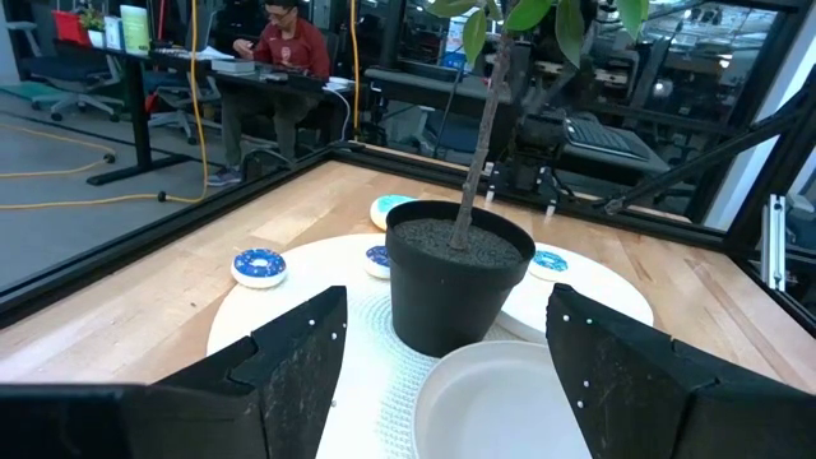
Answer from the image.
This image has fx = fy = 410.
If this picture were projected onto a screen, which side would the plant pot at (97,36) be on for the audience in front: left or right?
left
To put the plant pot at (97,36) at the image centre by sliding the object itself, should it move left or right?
right
